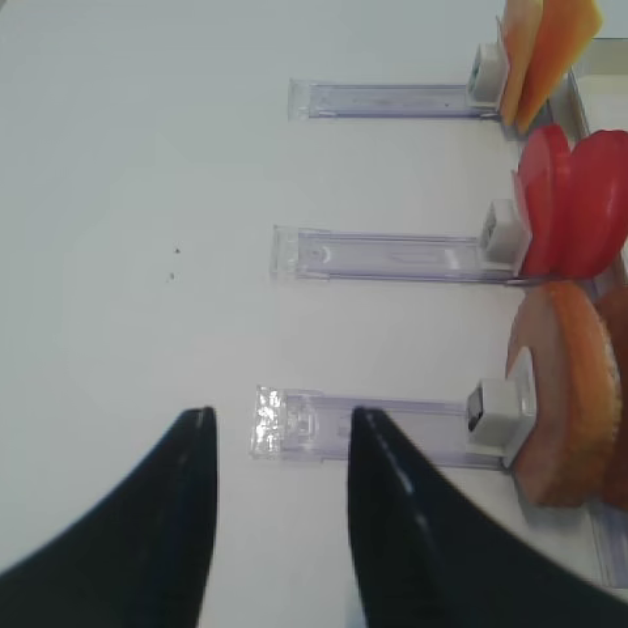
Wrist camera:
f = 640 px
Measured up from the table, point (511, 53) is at 4.8 centimeters.
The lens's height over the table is 31.4 centimeters.
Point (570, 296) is 9.4 centimeters above the table.
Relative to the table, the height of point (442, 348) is 0.0 centimeters.
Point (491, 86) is 2.0 centimeters above the table.
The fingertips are 20.0 centimeters off the table.
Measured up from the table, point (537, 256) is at 3.6 centimeters.
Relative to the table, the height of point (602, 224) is 6.5 centimeters.
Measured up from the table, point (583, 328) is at 9.9 centimeters.
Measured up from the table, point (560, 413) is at 8.0 centimeters.
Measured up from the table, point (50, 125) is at 0.0 centimeters.
